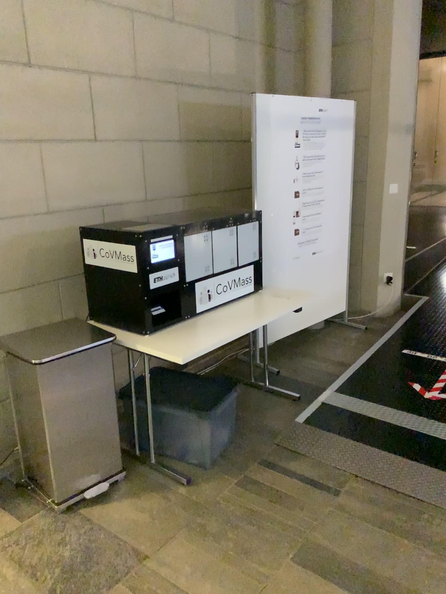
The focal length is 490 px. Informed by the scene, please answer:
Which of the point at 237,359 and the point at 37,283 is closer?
the point at 37,283

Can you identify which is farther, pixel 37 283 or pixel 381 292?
pixel 381 292

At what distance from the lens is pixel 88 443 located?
2361mm

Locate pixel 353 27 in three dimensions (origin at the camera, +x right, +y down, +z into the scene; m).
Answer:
(1.11, -2.23, 4.20)

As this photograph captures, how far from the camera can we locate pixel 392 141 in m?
4.31

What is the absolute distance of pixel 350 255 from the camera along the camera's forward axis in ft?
15.0

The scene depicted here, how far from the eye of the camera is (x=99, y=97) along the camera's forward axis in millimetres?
3018

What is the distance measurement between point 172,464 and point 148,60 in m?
2.54

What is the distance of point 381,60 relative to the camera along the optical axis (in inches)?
162

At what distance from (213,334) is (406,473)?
3.82 ft

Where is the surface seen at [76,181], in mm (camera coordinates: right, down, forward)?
(-874, -659, 2975)

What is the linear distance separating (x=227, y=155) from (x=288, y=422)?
230 cm

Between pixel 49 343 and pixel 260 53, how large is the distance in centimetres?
303

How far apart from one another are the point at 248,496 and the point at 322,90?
3194 millimetres

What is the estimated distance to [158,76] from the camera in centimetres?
337

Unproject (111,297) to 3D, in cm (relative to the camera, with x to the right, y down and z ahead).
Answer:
(-56, 3, 252)

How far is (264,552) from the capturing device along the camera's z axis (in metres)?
1.98

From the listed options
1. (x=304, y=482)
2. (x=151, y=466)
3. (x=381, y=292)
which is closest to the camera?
(x=304, y=482)

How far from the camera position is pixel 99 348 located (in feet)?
7.49

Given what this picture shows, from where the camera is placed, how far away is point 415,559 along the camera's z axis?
193 cm

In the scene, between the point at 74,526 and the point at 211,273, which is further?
the point at 211,273

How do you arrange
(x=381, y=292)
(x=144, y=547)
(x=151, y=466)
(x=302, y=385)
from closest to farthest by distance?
(x=144, y=547) < (x=151, y=466) < (x=302, y=385) < (x=381, y=292)

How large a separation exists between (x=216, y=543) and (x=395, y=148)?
11.8 ft
